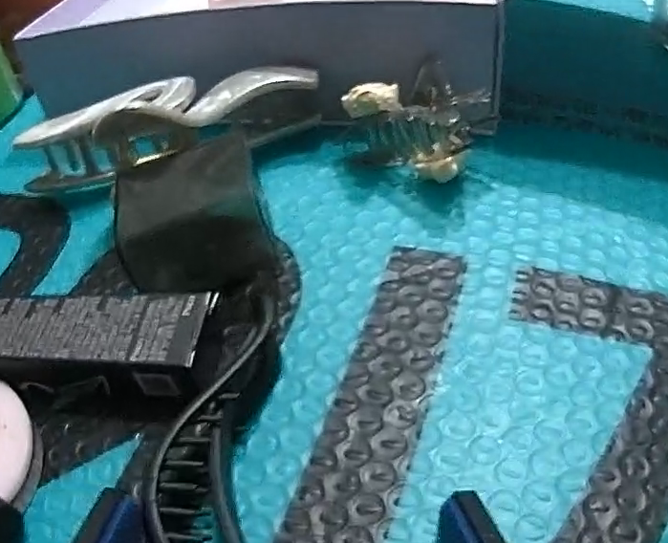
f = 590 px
<question>Which is nearer in depth, the surface at (208, 486) or the surface at (368, 25)?</question>
<answer>The surface at (208, 486)</answer>
<question>Can you tell me which is farther away, the surface at (402, 371) or the surface at (470, 101)?</question>
<answer>The surface at (470, 101)</answer>
<question>Tell me the distance from the viewpoint to the surface at (594, 125).</question>
<answer>Approx. 23.5 cm</answer>
<question>Where along the depth axis is the surface at (515, 377), counting from the camera?</question>
<answer>Approx. 14.9 cm</answer>
<question>how far away is the surface at (508, 271) from the camera in this shot</question>
<answer>Approx. 17.7 cm</answer>
